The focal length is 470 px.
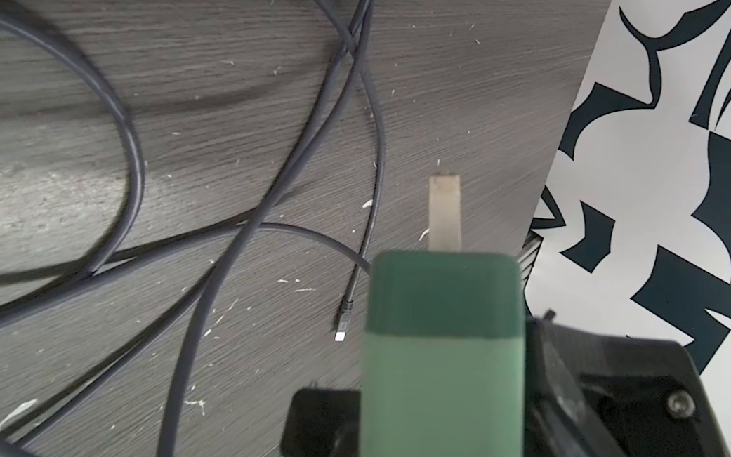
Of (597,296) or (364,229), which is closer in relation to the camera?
(364,229)

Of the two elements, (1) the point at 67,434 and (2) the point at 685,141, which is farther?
(2) the point at 685,141

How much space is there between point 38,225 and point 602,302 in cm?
74.1

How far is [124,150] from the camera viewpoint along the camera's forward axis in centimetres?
20.7

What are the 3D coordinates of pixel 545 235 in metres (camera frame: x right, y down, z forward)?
(0.307, 0.010, 0.764)

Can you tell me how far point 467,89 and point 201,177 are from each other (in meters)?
0.230

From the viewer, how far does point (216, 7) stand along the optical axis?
0.201m

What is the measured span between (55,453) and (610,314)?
71.4 cm

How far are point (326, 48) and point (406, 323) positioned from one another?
208 millimetres

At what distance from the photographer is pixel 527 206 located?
644 millimetres

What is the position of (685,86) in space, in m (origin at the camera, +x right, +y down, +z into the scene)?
(0.415, -0.171, 0.547)

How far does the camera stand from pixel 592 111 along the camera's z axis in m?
0.644

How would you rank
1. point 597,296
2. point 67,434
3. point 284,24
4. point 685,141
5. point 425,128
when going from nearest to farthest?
point 284,24 < point 67,434 < point 425,128 < point 685,141 < point 597,296

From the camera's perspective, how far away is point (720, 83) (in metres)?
0.519

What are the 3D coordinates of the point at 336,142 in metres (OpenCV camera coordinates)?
(-0.016, -0.051, 0.296)

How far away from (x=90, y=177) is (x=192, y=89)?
5.1cm

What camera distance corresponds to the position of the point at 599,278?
71.7 centimetres

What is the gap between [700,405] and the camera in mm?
120

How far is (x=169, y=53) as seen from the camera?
0.649 feet

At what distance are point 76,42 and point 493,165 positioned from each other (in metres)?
0.395

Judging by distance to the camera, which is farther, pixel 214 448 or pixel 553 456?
pixel 214 448

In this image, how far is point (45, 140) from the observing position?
0.185 meters

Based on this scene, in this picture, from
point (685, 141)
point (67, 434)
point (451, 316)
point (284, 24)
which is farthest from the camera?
point (685, 141)
